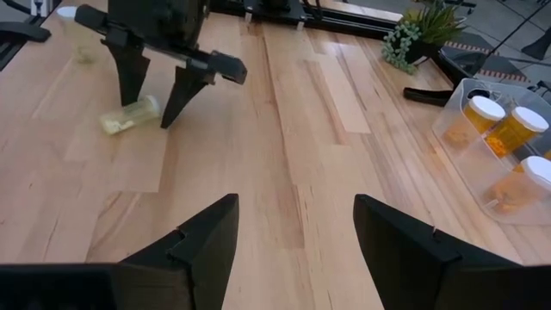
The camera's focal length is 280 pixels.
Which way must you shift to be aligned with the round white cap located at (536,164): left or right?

right

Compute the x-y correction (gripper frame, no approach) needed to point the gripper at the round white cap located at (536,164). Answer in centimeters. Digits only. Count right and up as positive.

28.3, -6.2

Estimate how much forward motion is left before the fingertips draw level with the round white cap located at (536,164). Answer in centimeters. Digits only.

19.2

